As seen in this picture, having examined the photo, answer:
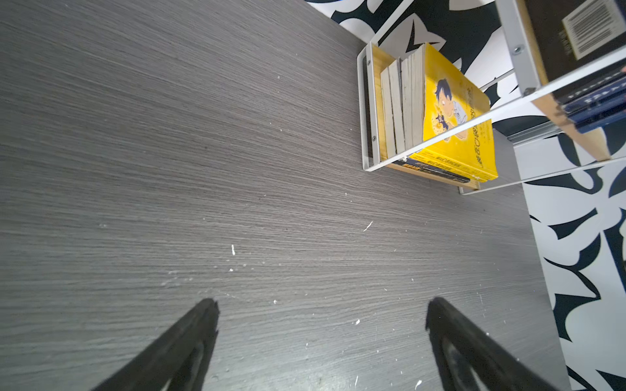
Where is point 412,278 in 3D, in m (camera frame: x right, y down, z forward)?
(0.145, 0.135, 0.347)

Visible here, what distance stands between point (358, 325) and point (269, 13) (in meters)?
0.42

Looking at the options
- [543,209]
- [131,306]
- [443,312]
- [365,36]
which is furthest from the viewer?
[543,209]

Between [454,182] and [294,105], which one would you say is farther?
[454,182]

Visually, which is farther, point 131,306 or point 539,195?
point 539,195

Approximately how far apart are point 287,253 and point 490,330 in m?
0.44

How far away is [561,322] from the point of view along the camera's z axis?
2.064ft

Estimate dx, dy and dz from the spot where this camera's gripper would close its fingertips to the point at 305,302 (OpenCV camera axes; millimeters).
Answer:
(-17, 71, 154)

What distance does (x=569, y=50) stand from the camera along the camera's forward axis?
0.18m

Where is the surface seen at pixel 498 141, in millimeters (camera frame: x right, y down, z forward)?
(555, -134, 687)

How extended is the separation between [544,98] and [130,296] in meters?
0.37

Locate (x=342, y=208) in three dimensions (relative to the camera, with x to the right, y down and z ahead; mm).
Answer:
(30, 27, 306)

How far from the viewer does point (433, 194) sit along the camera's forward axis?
429 mm

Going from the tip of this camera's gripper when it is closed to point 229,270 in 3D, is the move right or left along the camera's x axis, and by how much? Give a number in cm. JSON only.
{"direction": "left", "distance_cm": 8.9}

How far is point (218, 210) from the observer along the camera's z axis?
0.22 meters

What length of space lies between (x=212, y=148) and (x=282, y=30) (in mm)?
206

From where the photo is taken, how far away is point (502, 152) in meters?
0.68

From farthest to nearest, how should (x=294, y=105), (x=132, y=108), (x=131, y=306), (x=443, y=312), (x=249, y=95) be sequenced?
1. (x=294, y=105)
2. (x=249, y=95)
3. (x=132, y=108)
4. (x=131, y=306)
5. (x=443, y=312)

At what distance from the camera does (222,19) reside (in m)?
0.27

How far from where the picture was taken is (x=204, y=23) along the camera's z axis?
0.853 feet

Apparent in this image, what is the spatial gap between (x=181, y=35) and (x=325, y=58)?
0.659ft

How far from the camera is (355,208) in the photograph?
12.49 inches

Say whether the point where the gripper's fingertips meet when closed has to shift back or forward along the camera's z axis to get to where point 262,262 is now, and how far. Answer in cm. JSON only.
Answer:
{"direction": "forward", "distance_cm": 13.9}

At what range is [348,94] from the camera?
36.4 cm

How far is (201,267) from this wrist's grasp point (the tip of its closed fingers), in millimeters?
157

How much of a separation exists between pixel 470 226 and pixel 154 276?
1.789 feet
